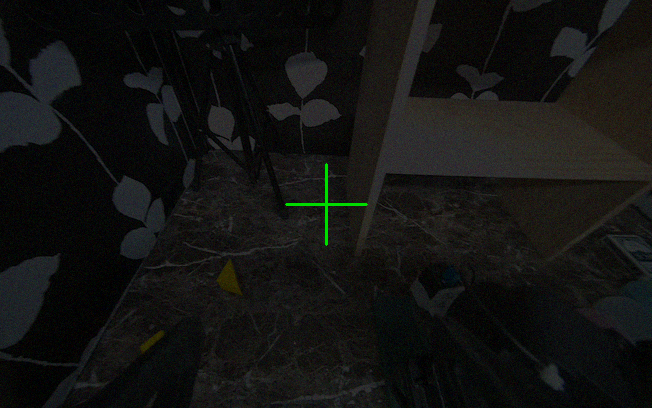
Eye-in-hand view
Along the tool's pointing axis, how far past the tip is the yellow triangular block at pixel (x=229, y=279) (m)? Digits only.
0.216
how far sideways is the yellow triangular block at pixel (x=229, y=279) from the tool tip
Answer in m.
left: 0.149
